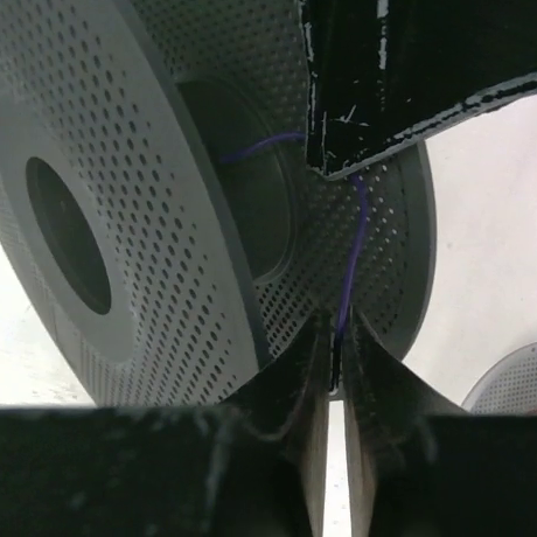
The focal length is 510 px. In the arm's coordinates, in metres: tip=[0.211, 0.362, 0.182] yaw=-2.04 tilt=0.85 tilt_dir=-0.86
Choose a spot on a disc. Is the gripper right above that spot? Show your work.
Disc: pixel (113, 81)
Going straight down, the gripper lands at: (230, 262)
Error right in the image ≈ -0.056 m
Error up in the image ≈ 0.060 m
Image right, in the arm's axes = (cos(yaw), sin(yaw)) = (cos(-2.04), sin(-2.04)) = (-0.452, -0.892)
Image up, in the arm's axes = (-sin(yaw), cos(yaw)) = (0.892, -0.452)
Move = error right × image right + error up × image up = -0.056 × (-0.452, -0.892) + 0.060 × (0.892, -0.452) = (0.079, 0.023) m
Goal = tip + move = (0.211, 0.362) + (0.079, 0.023) = (0.290, 0.385) m
Length of the move = √(0.079² + 0.023²) = 0.082 m
Lined up (within 0.02 m)? 0.082 ≥ 0.02, so no
